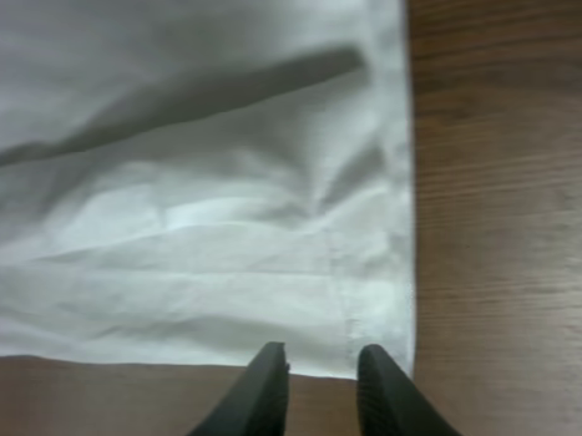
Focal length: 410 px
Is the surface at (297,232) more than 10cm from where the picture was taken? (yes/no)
Yes.
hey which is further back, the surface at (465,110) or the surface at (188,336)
surface at (188,336)
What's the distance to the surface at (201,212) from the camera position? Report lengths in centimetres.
17.8
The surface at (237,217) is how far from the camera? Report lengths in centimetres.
17.4
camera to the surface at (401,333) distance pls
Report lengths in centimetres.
17.8
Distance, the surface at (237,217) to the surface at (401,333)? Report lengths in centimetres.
8.9
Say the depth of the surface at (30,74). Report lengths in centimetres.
17.1
